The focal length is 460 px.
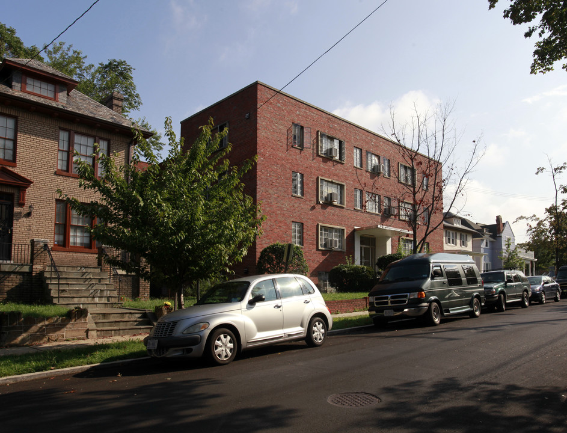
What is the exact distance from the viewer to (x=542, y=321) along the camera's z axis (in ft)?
45.5

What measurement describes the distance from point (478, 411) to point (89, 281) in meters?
14.0

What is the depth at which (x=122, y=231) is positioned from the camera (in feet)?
33.6

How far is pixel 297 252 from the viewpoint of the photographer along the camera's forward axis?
2300 cm

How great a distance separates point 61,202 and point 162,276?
9.02 meters

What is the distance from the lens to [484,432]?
4.53 metres

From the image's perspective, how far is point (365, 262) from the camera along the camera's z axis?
102ft

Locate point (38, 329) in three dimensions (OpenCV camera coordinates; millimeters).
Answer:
(-5808, 2690, 10953)

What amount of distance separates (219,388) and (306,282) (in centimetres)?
454

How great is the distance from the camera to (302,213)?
2645 centimetres

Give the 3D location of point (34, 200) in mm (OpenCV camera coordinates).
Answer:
(-8975, -574, 16641)

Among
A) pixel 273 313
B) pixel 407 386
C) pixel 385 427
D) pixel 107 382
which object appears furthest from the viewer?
pixel 273 313

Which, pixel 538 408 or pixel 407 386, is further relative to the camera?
pixel 407 386

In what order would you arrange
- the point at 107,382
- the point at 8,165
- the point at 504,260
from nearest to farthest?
1. the point at 107,382
2. the point at 8,165
3. the point at 504,260

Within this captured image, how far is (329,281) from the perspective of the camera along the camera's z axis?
26.7 m

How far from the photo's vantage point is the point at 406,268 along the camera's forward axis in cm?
1445

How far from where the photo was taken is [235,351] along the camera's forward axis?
877 cm

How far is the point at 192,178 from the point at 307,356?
479 cm

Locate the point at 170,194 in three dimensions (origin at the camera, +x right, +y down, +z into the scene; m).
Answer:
(-2.57, -0.50, 10.49)

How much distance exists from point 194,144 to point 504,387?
835 cm

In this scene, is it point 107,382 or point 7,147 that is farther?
point 7,147

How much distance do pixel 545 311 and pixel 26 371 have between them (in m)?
17.3

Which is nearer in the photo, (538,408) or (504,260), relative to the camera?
(538,408)
